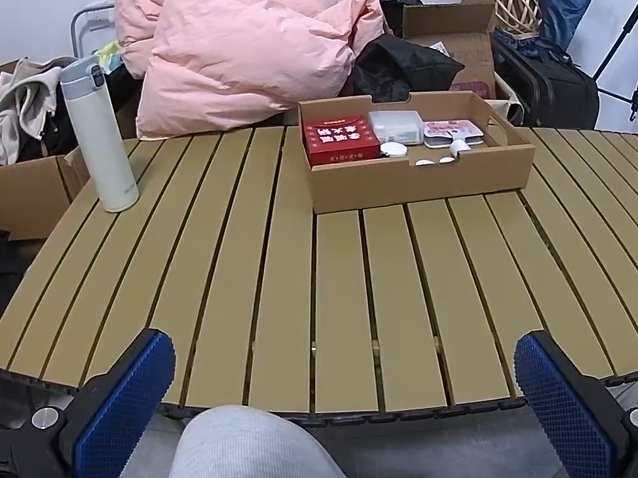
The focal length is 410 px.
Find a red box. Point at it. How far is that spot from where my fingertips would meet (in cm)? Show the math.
Where the fingertips would meet: at (340, 321), depth: about 13.1 cm
Red box: at (344, 140), depth: about 58.1 cm
Forward = object depth - fingertip depth = 58.1 - 13.1 = 45.0 cm
Right of the fingertips: about 0.4 cm
Down from the fingertips: about -14.4 cm
Total distance = sqrt(forward^2 + right^2 + down^2) = sqrt(45.0^2 + 0.4^2 + (-14.4)^2) = 47.2 cm
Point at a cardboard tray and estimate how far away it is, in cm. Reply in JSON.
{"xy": [496, 166], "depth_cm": 49.8}
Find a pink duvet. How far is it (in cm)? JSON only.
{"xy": [227, 48], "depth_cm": 60.2}
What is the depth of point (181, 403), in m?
0.30
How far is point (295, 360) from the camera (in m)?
0.34
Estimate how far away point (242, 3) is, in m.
0.62
